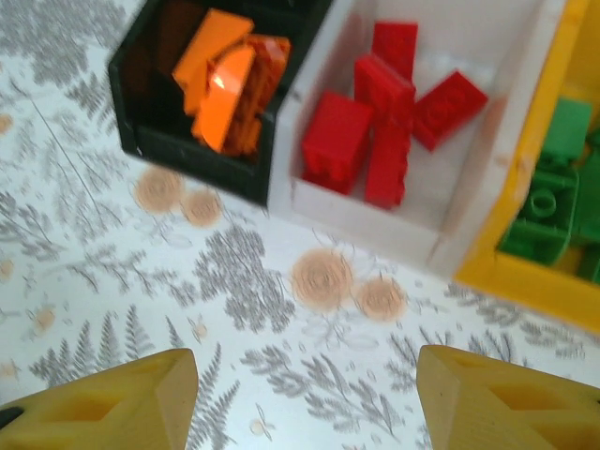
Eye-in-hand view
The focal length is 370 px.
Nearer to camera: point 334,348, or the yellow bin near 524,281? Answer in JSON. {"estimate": "yellow bin near 524,281"}
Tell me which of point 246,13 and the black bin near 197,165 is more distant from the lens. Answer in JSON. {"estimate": "point 246,13"}
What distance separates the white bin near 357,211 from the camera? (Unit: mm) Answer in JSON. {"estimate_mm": 217}
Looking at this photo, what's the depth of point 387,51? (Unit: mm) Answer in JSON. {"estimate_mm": 261}
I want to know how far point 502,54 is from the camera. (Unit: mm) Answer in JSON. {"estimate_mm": 259}
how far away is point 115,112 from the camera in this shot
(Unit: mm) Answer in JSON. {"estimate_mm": 247}
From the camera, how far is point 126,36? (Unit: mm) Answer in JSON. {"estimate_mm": 233}
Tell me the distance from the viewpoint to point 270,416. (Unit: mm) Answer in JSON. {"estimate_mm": 236}
